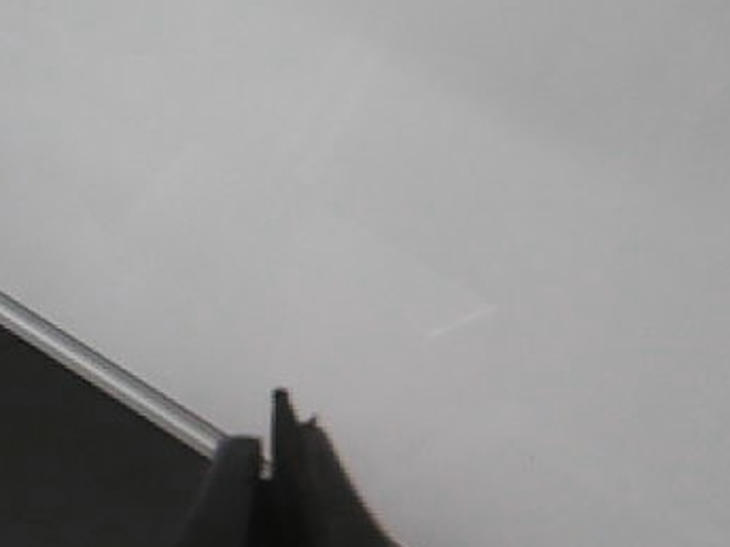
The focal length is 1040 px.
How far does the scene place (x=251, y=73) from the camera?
1.325 feet

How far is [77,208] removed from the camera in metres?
0.463

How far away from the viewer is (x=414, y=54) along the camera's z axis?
0.378m

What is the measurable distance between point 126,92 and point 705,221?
0.753 ft

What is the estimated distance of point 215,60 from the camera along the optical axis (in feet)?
1.337

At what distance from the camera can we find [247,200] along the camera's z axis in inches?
16.86

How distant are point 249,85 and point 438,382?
0.141 metres

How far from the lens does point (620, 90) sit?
1.174 ft

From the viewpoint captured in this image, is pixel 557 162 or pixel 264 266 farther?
pixel 264 266

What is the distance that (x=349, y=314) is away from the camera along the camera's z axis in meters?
0.432

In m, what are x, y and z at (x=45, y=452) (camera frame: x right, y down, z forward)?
(-0.364, 0.205, 1.175)

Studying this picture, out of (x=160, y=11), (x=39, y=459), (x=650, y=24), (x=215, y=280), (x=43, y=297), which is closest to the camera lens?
(x=650, y=24)

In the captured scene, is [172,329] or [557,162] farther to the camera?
[172,329]

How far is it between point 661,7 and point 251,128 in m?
0.158

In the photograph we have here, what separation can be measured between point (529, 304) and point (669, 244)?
0.056m

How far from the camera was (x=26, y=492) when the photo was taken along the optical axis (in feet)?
3.802

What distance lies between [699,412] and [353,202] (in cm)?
14.7

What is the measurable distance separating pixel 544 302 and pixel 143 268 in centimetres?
17.8

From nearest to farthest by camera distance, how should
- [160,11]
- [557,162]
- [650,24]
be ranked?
[650,24] < [557,162] < [160,11]

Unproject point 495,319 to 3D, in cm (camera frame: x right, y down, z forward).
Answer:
(5.0, 1.7, 40.9)

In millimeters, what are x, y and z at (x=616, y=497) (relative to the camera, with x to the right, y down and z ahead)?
(96, 86, 420)

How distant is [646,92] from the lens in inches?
13.97
